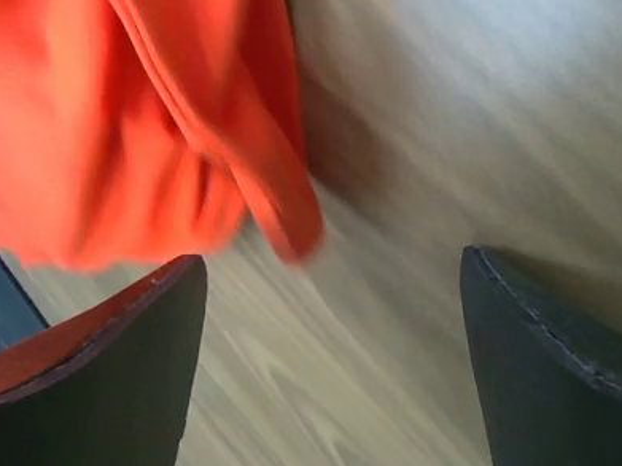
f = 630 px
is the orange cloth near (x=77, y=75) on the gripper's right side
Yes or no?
No.
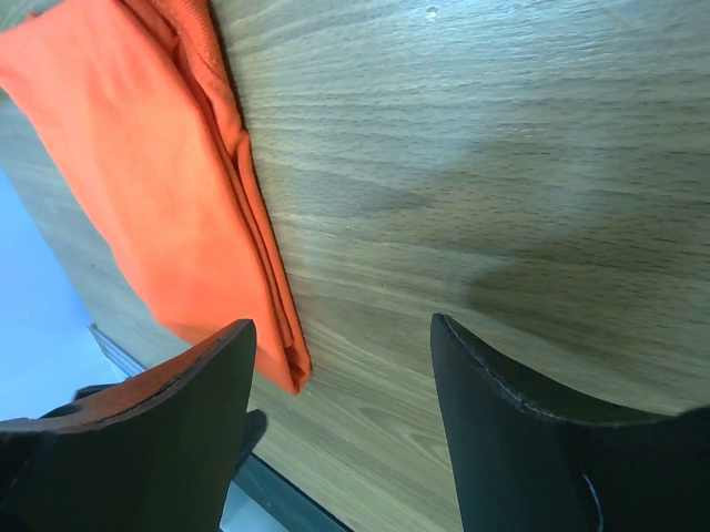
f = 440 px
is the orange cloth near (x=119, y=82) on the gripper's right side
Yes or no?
No.
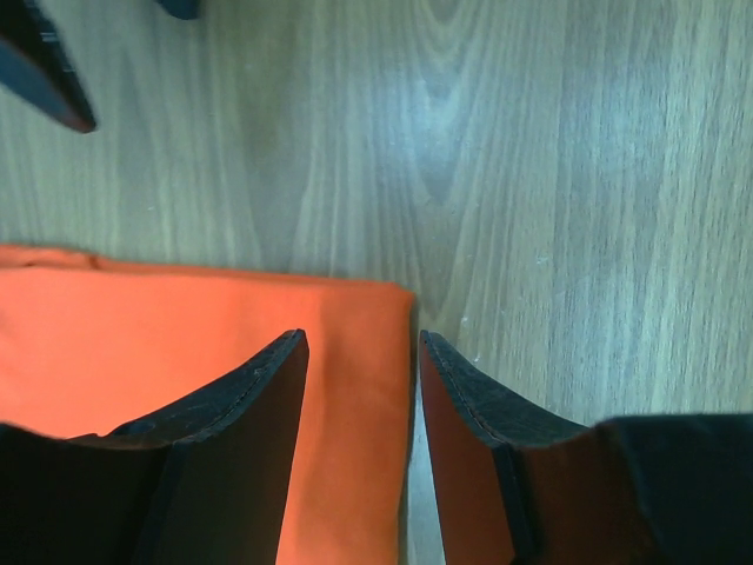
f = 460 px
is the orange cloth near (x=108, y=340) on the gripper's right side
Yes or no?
No.
